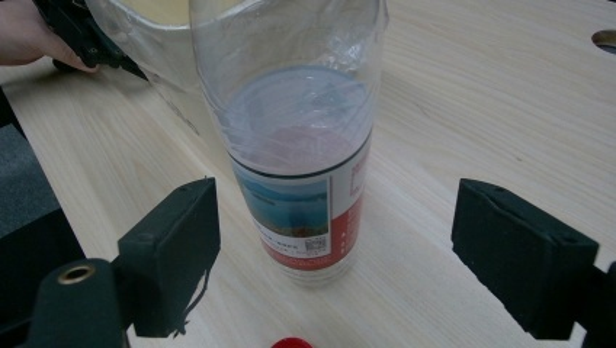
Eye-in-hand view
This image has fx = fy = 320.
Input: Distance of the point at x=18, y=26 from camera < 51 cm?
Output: Yes.
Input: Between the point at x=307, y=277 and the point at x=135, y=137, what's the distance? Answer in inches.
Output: 8.8 in or so.
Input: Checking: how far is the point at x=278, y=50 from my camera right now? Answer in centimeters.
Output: It's roughly 16.9 cm from the lens.
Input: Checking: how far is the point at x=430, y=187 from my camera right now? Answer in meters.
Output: I'd estimate 0.244 m.
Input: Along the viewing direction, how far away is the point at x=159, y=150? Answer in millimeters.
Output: Approximately 291 mm.
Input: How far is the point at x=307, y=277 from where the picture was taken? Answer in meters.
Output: Maybe 0.188 m.
